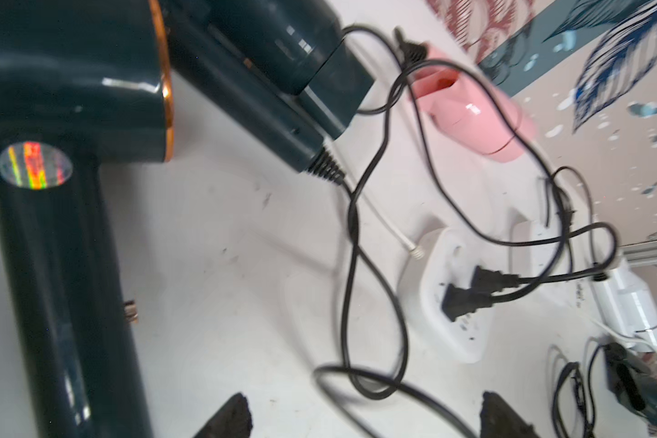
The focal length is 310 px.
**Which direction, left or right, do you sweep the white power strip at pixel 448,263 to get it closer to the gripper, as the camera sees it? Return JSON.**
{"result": "left"}

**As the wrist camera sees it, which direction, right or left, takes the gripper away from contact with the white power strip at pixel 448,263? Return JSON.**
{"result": "left"}

